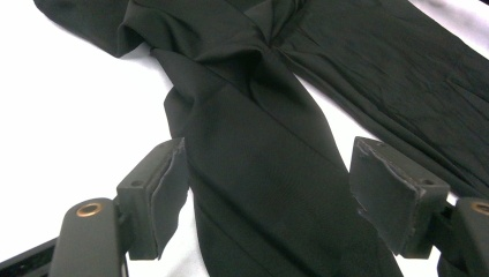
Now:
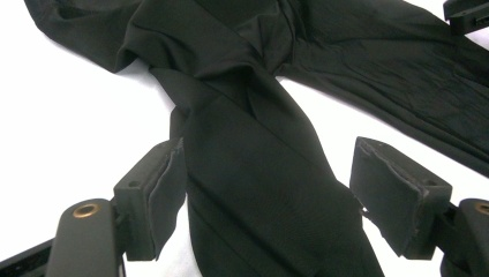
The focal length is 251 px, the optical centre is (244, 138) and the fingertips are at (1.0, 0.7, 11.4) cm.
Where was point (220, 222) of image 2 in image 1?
[229, 219]
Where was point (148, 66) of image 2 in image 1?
[149, 47]
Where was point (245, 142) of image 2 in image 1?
[255, 134]
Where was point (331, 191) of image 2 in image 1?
[345, 186]
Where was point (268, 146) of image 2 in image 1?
[279, 138]
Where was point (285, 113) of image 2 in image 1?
[295, 103]
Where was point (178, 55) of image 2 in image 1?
[180, 36]
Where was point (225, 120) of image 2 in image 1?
[233, 110]
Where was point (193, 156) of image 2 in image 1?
[199, 147]
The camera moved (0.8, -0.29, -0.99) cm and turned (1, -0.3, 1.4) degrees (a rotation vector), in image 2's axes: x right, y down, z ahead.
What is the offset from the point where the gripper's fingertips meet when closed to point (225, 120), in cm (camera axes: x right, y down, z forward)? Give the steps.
In image 1: (233, 110)
Lens distortion: small
With the camera's turn undone = (233, 110) rotated by (-1, 0.3, -1.4) degrees = (234, 115)
Disparity in x = 234 - 225 = 9 px, too small to triangulate
Depth by eye ≈ 17.9 cm
Right of the camera = (x - centre x) · depth / focal length = (225 - 244) · 17.9 / 251 = -1.4 cm
Down from the camera = (y - centre y) · depth / focal length = (120 - 138) · 17.9 / 251 = -1.3 cm
Offset = (right, down, depth) - fingertips = (-1.4, -1.3, 17.9) - (1.0, 0.7, 11.4) = (-2.4, -2.0, 6.5) cm
Would closing now pinch that exact spot? no
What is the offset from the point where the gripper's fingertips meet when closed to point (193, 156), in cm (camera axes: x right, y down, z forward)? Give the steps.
In image 1: (199, 147)
Lens distortion: small
With the camera's turn undone = (199, 147) rotated by (-1, 0.3, -1.4) degrees = (201, 152)
Disparity in x = 201 - 193 = 8 px, too small to triangulate
Depth by eye ≈ 16.2 cm
Right of the camera = (x - centre x) · depth / focal length = (193 - 244) · 16.2 / 251 = -3.3 cm
Down from the camera = (y - centre y) · depth / focal length = (156 - 138) · 16.2 / 251 = 1.2 cm
Offset = (right, down, depth) - fingertips = (-3.3, 1.2, 16.2) - (1.0, 0.7, 11.4) = (-4.3, 0.5, 4.8) cm
Would closing now pinch that exact spot? no
